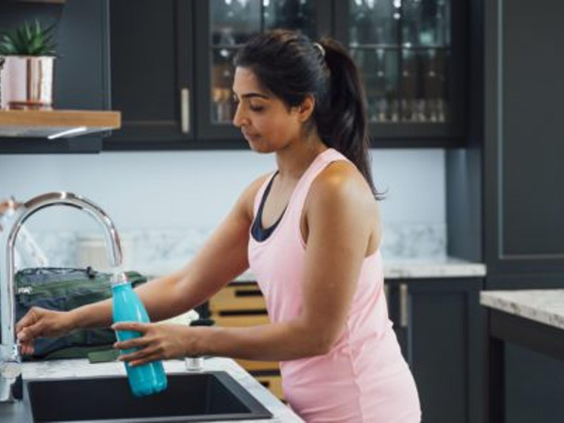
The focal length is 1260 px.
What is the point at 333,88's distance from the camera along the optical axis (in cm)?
223

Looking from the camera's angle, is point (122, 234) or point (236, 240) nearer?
point (236, 240)

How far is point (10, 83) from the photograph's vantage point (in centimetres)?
213

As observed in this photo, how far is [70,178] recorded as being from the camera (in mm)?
5131

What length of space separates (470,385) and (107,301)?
2848mm

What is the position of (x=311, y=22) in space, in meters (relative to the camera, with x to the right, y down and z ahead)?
(0.12, -0.75, 4.98)

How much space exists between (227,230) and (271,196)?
0.71ft

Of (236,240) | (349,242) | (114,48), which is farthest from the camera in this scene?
(114,48)

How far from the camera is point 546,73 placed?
495 cm

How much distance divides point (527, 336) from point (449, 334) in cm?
137

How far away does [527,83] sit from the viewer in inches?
194

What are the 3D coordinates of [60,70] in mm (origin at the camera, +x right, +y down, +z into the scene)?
(-589, -375, 3359)

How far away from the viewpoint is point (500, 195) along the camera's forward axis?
16.1 ft

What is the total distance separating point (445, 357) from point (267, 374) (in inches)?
29.1

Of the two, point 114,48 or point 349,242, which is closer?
point 349,242

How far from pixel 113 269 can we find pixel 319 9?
3.17 meters

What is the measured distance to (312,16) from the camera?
496 cm

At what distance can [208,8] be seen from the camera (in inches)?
192

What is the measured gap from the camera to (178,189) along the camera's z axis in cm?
523

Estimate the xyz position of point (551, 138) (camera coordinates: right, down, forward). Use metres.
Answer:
(1.07, -0.29, 4.96)

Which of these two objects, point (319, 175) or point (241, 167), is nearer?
point (319, 175)

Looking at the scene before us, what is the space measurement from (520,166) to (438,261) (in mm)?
518

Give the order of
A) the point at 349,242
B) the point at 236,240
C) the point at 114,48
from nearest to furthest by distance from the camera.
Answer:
the point at 349,242
the point at 236,240
the point at 114,48
